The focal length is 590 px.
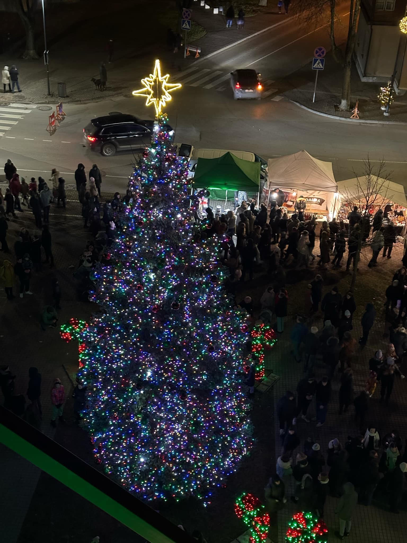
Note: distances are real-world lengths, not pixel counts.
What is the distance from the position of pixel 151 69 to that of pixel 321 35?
41.0 ft

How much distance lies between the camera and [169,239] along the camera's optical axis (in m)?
8.44

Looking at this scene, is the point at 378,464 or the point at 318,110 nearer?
the point at 378,464

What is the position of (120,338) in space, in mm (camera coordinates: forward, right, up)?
(8984, -1258, -1017)

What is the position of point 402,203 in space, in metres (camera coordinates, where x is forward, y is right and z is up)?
(18.19, 6.11, 2.09)

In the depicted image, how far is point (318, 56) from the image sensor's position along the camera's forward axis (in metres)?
28.6

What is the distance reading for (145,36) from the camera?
1503 inches

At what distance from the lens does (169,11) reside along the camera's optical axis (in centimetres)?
4250

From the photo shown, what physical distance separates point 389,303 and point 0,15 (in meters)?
36.1

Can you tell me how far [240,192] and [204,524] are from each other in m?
11.5

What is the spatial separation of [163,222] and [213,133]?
1912cm

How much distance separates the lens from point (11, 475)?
33.5 feet

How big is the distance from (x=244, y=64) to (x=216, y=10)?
35.0ft

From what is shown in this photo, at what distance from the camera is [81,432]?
11.4 m

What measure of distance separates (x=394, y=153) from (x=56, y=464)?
84.8 ft

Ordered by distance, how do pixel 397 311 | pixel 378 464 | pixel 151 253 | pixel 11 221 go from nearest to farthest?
pixel 151 253 → pixel 378 464 → pixel 397 311 → pixel 11 221

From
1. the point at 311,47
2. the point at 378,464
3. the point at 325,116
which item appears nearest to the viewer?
the point at 378,464

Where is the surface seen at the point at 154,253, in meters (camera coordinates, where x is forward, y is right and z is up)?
(8.41, -0.69, 0.25)

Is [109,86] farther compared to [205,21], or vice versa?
[205,21]

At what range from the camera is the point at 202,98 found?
1194 inches

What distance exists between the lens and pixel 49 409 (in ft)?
39.0

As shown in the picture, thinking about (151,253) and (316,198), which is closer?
(151,253)

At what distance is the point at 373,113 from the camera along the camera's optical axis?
96.4 ft
